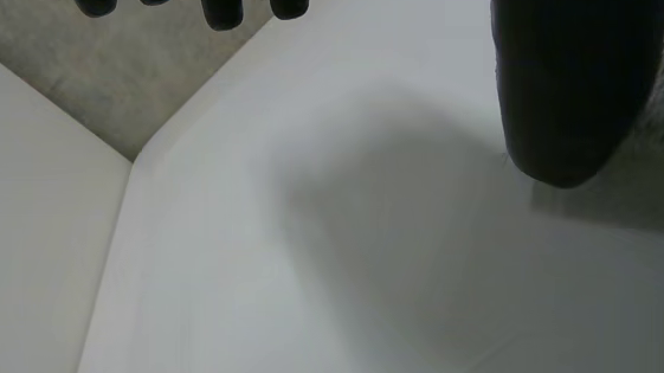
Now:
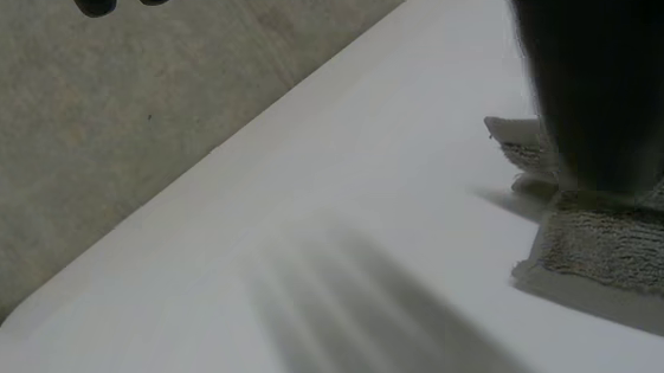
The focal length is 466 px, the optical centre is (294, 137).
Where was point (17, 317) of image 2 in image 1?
[149, 150]
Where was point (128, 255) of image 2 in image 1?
[259, 65]
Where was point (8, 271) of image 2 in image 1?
[133, 107]
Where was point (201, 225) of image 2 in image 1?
[350, 8]
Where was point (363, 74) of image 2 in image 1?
out of view
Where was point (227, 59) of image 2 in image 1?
out of view
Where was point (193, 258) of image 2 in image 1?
[350, 36]
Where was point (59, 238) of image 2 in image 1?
[178, 69]
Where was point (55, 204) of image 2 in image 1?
[168, 29]
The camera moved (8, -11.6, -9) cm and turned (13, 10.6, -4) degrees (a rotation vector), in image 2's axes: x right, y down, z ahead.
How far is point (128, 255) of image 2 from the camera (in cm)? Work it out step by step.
Match in image 1: (259, 65)
Lens distortion: small
With the camera's turn undone = (259, 65) rotated by (-13, -10.6, 4) degrees = (172, 166)
Parallax in y = 166 - 255 = -89 px
Pixels from centre = 166 - 137 = 29 px
Depth = (focal length * move down - pixels from centre * move ahead) / parallax = (466 * (-11.6) - 29 * (-9)) / (-89) = (-5405.6 - (-261)) / (-89) = -5144.6 / (-89) = 57.8 cm
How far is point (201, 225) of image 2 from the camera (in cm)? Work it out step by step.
Match in image 1: (350, 8)
Lens distortion: small
With the camera's turn undone = (350, 8) rotated by (-13, -10.6, 4) degrees = (268, 119)
Parallax in y = 119 - 225 = -106 px
Pixels from centre = 119 - 137 = -18 px
Depth = (focal length * move down - pixels from centre * move ahead) / parallax = (466 * (-11.6) - (-18) * (-9)) / (-106) = (-5405.6 - 162) / (-106) = -5567.6 / (-106) = 52.5 cm
